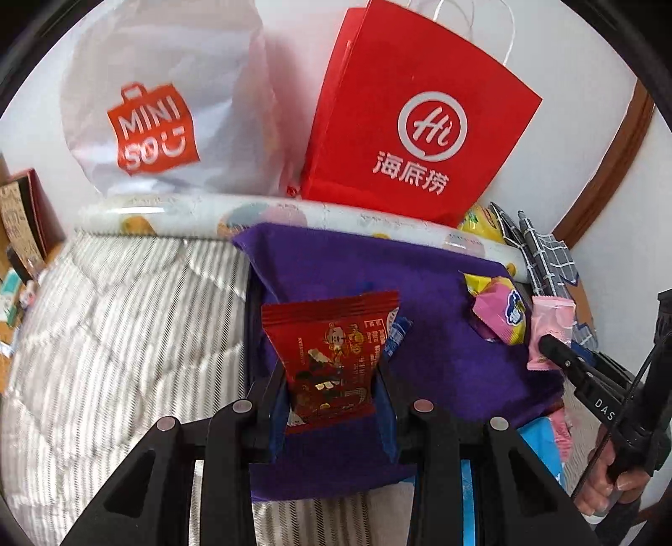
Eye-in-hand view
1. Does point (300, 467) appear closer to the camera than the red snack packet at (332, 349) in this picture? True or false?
False.
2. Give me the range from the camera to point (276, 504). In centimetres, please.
About 11.5cm.
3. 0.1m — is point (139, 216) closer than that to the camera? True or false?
False.
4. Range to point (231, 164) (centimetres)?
About 20.8cm.
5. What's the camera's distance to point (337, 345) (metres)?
About 0.094m.
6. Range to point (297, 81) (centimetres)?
About 24.3cm.
